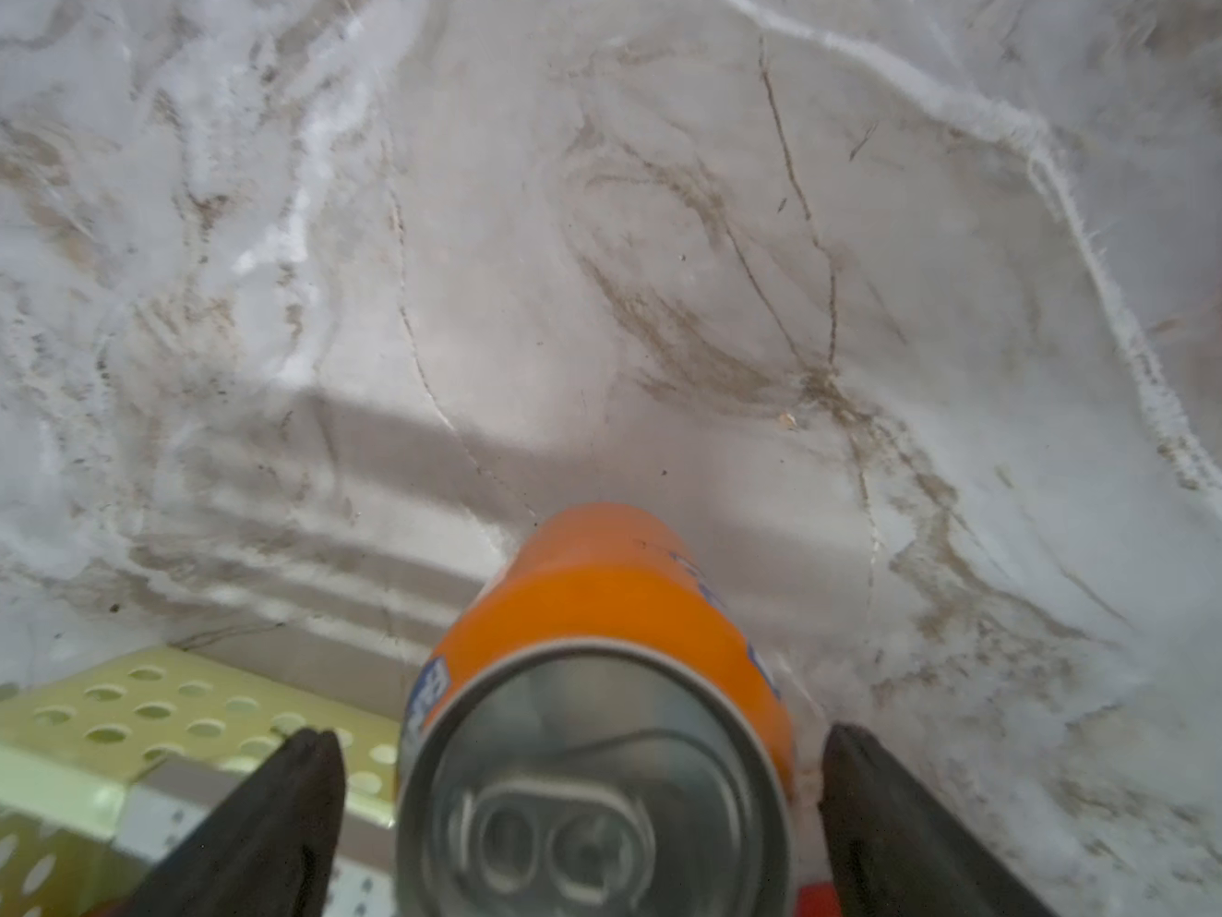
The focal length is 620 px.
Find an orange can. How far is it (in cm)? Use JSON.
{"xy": [598, 725], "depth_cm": 8.4}
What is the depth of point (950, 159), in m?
0.20
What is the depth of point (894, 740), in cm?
19.1
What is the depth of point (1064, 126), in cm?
19.6
